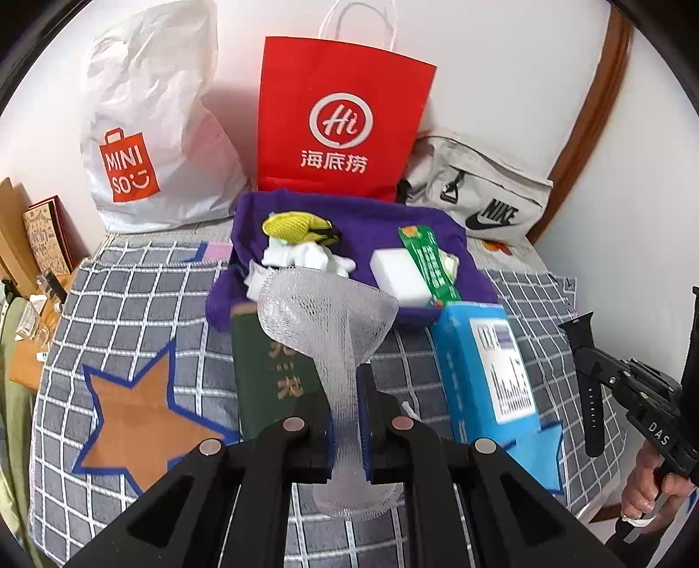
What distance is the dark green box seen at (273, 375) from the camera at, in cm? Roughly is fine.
19 cm.
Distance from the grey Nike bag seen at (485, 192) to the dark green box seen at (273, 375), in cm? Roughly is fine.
44 cm.
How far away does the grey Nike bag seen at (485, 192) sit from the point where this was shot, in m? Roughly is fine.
0.40 m.
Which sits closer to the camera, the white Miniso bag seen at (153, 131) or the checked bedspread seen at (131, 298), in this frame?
The white Miniso bag.
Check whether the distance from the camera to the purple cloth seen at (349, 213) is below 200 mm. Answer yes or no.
No.
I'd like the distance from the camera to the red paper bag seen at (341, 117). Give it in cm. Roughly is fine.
30 cm.
